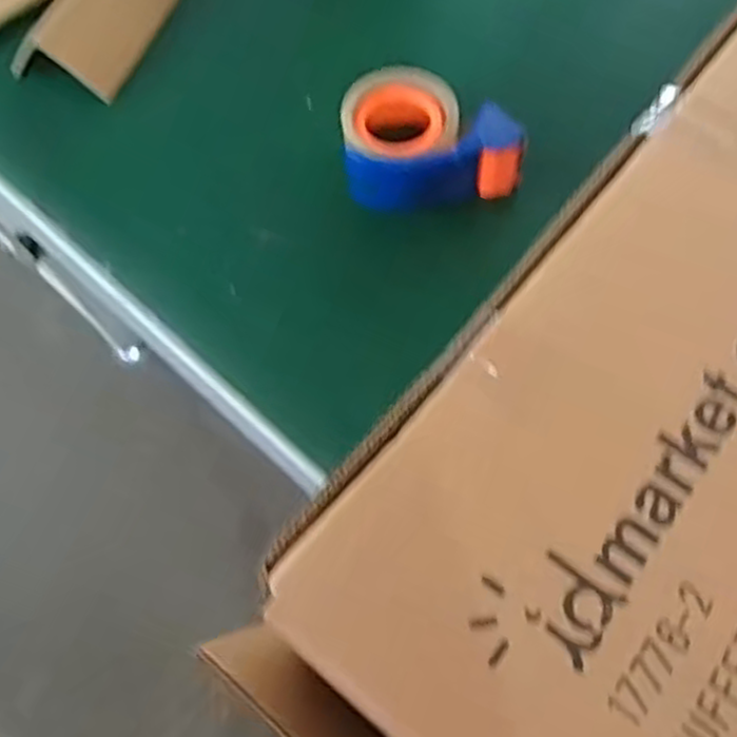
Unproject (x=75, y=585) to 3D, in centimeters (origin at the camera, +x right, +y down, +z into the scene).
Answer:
(-43.4, 32.0, 122.6)

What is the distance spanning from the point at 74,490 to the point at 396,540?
3.269ft

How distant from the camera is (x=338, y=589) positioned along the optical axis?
367 mm

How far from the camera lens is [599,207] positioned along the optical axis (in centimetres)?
43.7

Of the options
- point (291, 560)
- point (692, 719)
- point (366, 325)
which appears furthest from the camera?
point (366, 325)

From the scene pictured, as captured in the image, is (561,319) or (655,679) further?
(561,319)

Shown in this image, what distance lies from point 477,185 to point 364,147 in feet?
0.317

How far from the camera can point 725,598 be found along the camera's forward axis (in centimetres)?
34.9

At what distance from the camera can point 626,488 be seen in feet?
1.217

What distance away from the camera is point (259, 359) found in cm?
62.7

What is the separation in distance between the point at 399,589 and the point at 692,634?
12.9cm

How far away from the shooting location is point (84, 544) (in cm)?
123.9

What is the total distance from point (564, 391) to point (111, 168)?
0.509 meters

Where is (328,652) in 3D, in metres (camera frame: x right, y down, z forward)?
(-0.017, 0.124, 0.360)

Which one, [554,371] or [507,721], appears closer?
[507,721]

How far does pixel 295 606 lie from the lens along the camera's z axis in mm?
367

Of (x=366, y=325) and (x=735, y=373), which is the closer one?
(x=735, y=373)

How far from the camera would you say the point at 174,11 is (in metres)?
0.744

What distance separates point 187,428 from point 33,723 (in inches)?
17.85

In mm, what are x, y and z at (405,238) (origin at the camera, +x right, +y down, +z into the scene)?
(31, -107, 638)

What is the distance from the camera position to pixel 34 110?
2.330ft

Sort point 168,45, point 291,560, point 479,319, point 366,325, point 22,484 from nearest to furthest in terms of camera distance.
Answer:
point 291,560, point 479,319, point 366,325, point 168,45, point 22,484

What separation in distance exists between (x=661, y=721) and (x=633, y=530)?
0.078m
